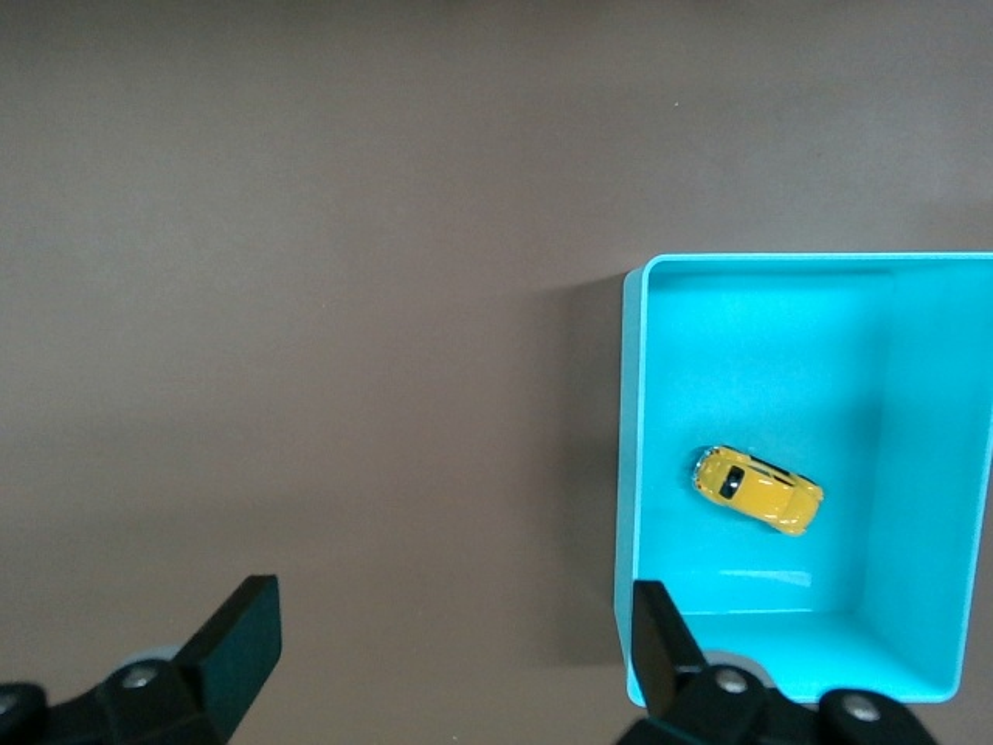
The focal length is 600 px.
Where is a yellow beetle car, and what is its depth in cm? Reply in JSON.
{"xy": [736, 480], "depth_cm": 47.8}
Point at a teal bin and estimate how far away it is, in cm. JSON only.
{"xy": [835, 365], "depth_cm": 49.2}
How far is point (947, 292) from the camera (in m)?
0.429
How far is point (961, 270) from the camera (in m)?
0.414
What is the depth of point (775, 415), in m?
0.499
